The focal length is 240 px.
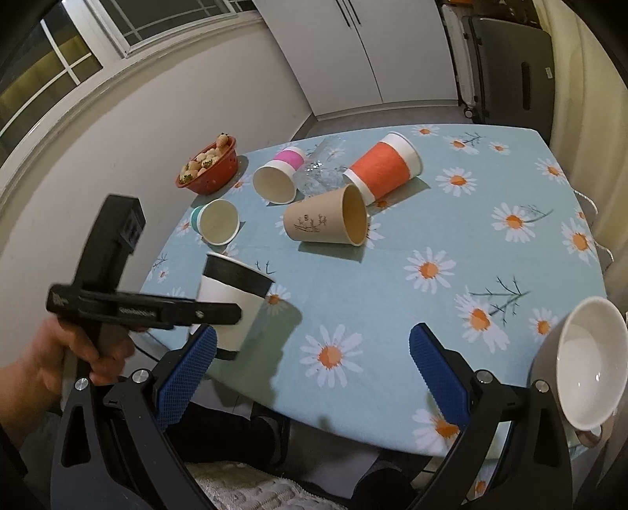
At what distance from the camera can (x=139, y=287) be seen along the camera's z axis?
67.7 cm

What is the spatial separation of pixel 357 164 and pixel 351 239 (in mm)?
99

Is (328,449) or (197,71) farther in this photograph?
(197,71)

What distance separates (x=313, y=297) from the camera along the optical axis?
0.891ft

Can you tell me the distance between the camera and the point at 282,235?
352 millimetres

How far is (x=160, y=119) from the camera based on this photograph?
0.649 meters

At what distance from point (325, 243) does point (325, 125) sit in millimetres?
1535

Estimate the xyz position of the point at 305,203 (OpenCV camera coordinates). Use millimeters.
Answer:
(-6, -67, 279)

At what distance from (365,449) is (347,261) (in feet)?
1.674

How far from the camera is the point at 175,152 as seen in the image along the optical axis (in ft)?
2.441

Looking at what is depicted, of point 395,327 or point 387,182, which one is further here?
point 387,182

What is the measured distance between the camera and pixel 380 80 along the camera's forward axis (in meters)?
1.149

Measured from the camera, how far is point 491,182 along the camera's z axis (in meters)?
0.251

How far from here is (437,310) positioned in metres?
0.206

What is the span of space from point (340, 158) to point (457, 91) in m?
1.422

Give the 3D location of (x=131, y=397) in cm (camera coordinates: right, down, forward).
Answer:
(-5.8, 4.4, 5.2)

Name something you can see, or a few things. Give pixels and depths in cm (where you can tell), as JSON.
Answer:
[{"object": "basket", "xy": [219, 176], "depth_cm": 50.6}, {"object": "glass", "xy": [320, 174]}, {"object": "banded cup", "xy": [387, 168], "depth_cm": 27.0}, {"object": "printed cup", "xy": [325, 221], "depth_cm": 25.5}, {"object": "bowl", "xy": [585, 362]}]

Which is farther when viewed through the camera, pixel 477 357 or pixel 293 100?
pixel 293 100
